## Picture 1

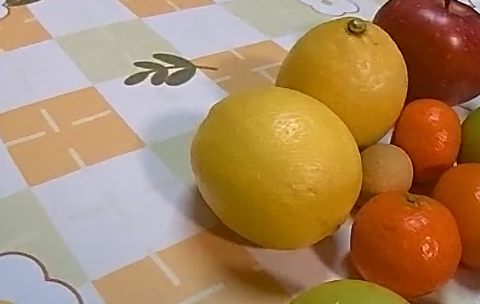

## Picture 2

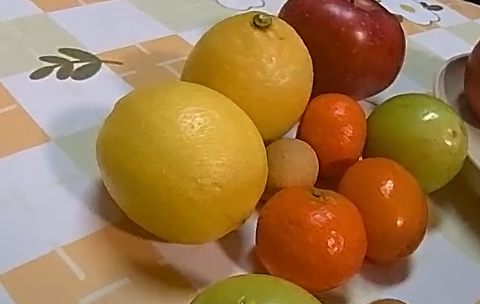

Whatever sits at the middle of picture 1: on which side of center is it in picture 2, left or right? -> left
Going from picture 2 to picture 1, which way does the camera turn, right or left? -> left
